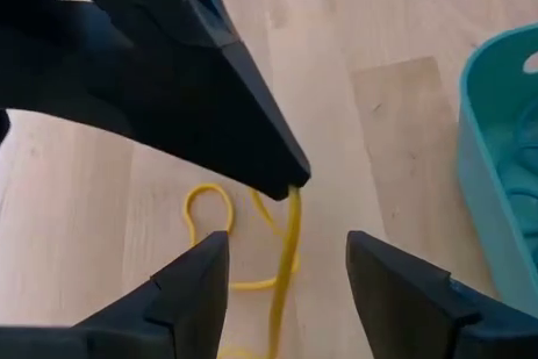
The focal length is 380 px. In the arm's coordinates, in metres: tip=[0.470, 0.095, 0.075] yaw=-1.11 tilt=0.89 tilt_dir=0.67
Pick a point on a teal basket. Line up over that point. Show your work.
Teal basket: at (501, 88)
Where the gripper would land: (322, 306)
Gap right in the picture ≈ 0.087 m
Gap up in the picture ≈ 0.075 m
Picture right, in the arm's axes = (cos(yaw), sin(yaw)) = (cos(-1.11), sin(-1.11)) = (0.445, -0.896)
Picture up, in the arm's axes = (-sin(yaw), cos(yaw)) = (0.896, 0.445)
Move = gap right × picture right + gap up × picture up = 0.087 × (0.445, -0.896) + 0.075 × (0.896, 0.445) = (0.106, -0.045) m
Goal = tip + move = (0.470, 0.095) + (0.106, -0.045) = (0.576, 0.050) m
Length of the move = √(0.106² + (-0.045)²) = 0.115 m
Lined up to begin with (within 0.02 m)? 0.115 ≥ 0.02, so no
